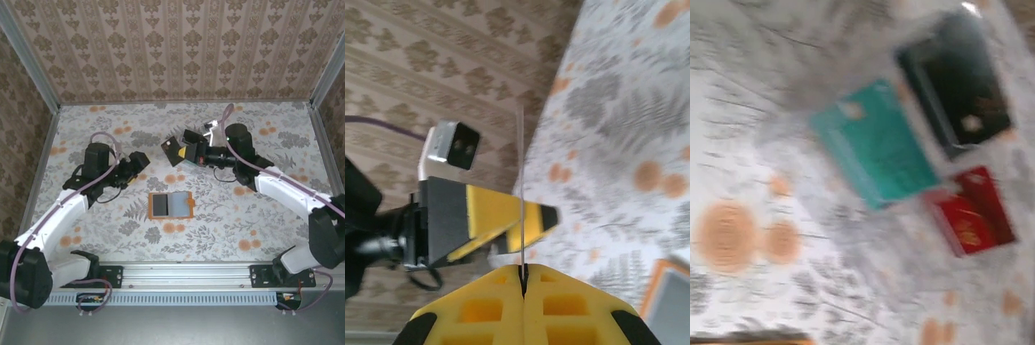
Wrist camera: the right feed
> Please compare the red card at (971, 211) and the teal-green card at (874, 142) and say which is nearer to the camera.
The teal-green card
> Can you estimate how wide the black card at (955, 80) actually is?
2.1 inches
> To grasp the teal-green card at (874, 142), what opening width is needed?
2.1 inches
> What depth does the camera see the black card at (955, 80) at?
11.2 inches
